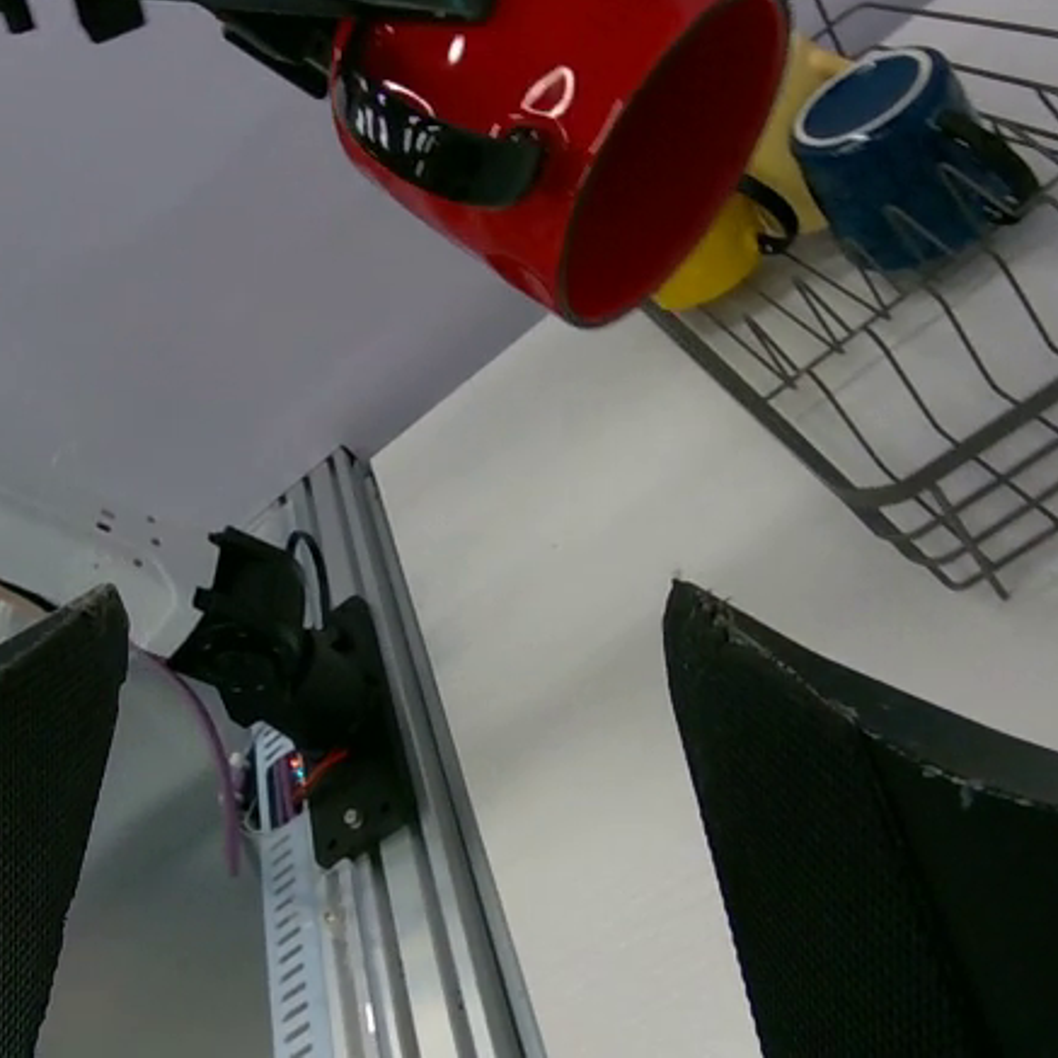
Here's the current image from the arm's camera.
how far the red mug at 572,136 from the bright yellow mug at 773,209 approximately 43.5 centimeters
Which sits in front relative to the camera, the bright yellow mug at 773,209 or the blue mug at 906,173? the blue mug
